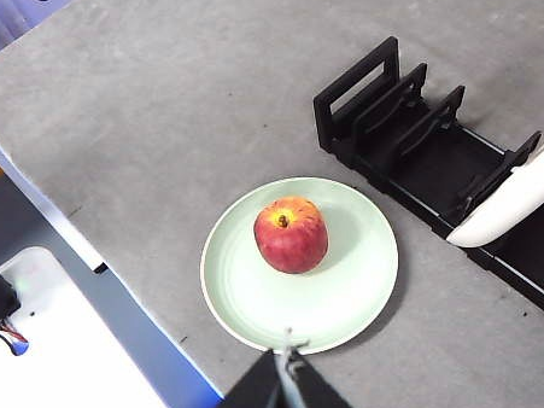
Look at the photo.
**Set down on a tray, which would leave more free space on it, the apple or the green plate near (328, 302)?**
The apple.

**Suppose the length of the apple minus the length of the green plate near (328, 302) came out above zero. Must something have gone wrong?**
Yes.

